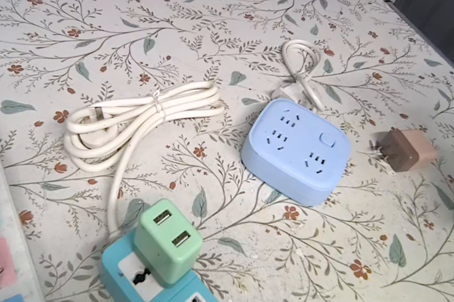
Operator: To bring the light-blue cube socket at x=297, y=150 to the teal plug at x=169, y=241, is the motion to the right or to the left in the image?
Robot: left
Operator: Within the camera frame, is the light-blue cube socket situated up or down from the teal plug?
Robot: up
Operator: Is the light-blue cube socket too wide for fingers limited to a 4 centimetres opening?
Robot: yep
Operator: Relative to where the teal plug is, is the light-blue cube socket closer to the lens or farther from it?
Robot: farther
